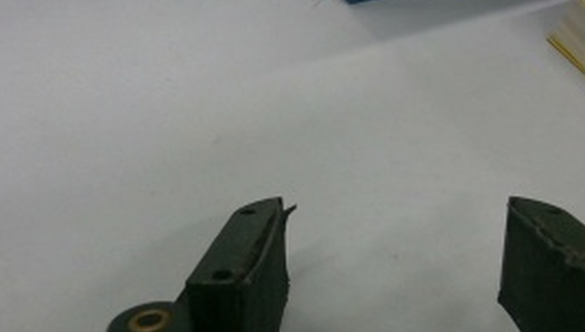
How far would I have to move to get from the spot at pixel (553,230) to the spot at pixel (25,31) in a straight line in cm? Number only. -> 16.0
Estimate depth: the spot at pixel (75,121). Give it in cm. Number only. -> 14.0
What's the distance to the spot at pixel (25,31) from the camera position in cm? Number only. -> 16.0
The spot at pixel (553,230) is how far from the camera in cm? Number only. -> 7.8
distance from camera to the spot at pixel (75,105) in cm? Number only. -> 14.4
